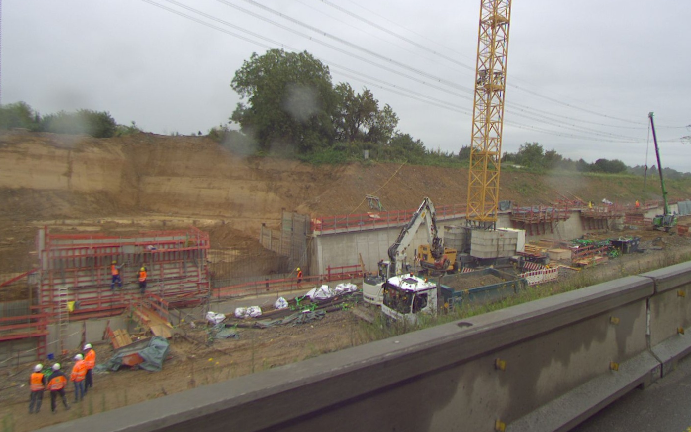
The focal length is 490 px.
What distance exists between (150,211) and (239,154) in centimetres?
1302

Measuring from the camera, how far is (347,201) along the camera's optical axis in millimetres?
49977

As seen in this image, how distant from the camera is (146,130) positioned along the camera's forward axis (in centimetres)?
6316

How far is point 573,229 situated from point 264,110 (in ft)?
154

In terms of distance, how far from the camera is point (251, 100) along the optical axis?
7181cm

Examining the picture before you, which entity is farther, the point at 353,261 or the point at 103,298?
the point at 353,261

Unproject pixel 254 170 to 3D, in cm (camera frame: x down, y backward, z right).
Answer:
(-543, -6097, -1122)

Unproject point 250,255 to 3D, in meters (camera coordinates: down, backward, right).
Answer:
(3.50, -46.17, -8.89)

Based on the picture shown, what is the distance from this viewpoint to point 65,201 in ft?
161

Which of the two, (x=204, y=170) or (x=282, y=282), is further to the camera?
(x=204, y=170)

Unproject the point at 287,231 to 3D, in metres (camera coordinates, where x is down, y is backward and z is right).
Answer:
(1.35, -46.11, -5.40)

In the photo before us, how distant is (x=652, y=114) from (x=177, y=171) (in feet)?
209

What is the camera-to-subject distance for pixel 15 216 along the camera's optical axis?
45.8 meters

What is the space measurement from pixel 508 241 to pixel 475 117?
9688 mm

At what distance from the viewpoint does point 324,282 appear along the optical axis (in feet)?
135

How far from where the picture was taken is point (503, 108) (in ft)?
124

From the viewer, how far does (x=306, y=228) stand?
43.6 m

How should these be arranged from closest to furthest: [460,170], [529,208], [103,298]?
[103,298] < [529,208] < [460,170]

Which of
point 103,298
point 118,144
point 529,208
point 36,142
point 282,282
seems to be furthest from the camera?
point 529,208

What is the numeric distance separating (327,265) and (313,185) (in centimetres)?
1831

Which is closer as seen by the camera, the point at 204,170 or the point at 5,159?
the point at 5,159

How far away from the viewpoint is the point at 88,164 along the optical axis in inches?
2120

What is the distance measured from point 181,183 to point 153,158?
572 centimetres
